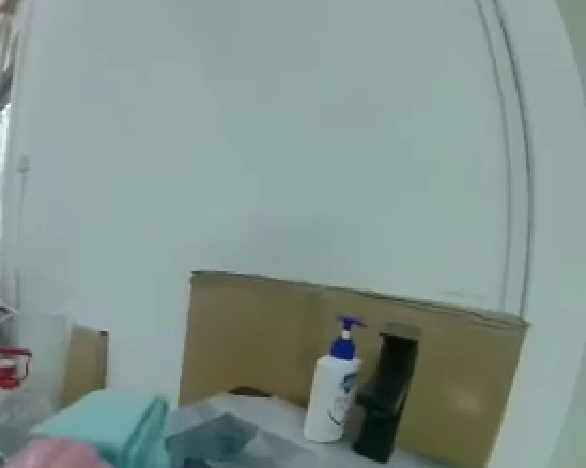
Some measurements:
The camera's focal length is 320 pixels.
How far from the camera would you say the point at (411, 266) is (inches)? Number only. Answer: 22.6
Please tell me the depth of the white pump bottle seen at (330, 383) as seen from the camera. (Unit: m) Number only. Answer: 0.441
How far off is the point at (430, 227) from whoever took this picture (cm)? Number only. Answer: 57.1
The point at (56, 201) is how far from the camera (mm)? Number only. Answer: 1202
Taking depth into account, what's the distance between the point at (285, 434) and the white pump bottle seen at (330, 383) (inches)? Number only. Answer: 4.0
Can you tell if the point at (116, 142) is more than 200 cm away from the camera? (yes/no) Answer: No
